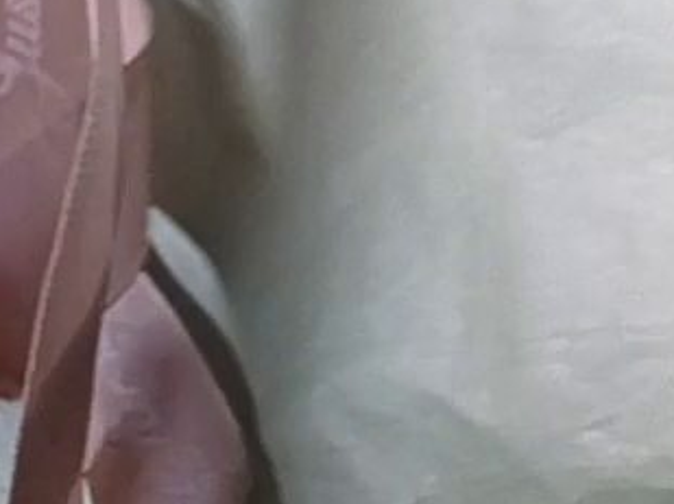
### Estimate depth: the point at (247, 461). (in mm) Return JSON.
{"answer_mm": 99}

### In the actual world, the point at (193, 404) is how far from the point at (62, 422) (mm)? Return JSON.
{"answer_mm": 19}

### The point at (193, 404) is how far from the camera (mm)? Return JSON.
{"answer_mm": 98}

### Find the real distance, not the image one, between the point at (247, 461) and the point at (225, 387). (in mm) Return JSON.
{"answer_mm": 11}

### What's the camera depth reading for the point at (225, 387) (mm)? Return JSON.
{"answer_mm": 101}

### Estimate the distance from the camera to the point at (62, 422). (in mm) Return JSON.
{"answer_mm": 85}

